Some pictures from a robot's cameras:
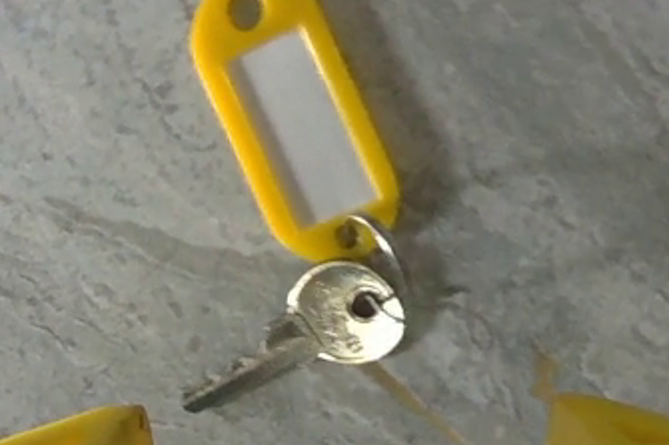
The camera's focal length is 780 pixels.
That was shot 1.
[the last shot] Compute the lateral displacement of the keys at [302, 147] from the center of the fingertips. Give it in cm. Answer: 0.7 left
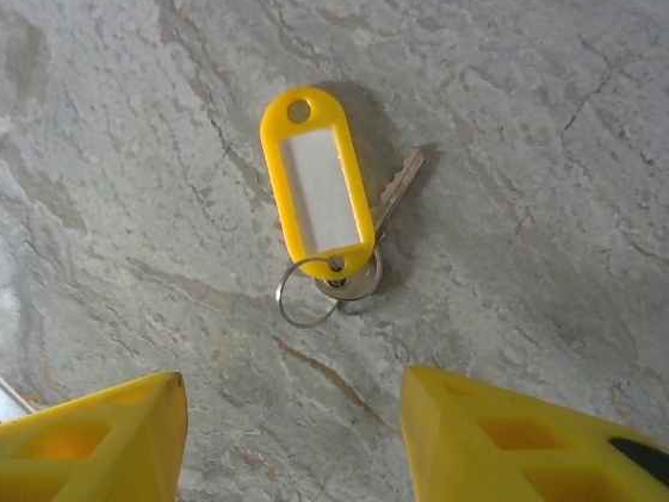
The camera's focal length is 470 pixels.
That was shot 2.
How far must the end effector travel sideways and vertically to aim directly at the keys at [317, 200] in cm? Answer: 0.6 right, then 2.5 up
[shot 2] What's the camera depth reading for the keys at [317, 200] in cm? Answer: 11.8
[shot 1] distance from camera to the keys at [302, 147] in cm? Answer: 12.5
